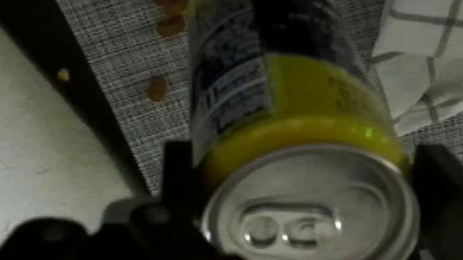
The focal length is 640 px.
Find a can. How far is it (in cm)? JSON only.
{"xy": [311, 90], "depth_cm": 15.2}
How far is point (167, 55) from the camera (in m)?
0.404
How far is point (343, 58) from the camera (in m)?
0.168
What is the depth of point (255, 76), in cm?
16.1
